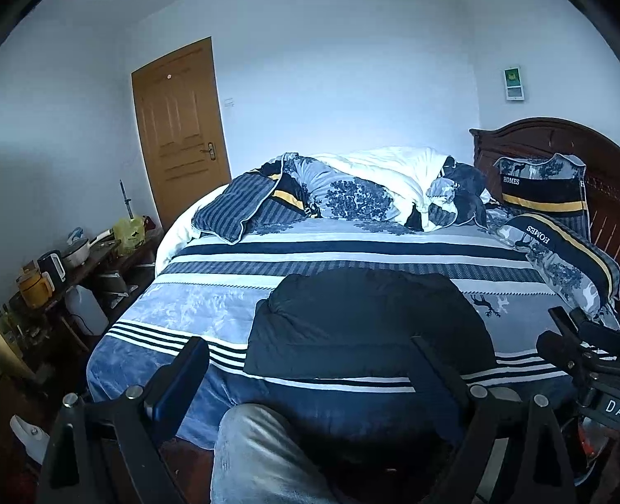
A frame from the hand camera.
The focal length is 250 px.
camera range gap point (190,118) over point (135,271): 31 cm.
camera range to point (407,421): 39 cm.
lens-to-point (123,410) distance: 6 cm.
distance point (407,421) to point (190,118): 261 cm.
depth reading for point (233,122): 199 cm.
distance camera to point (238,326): 61 cm.
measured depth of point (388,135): 196 cm.
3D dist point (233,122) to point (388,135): 137 cm.
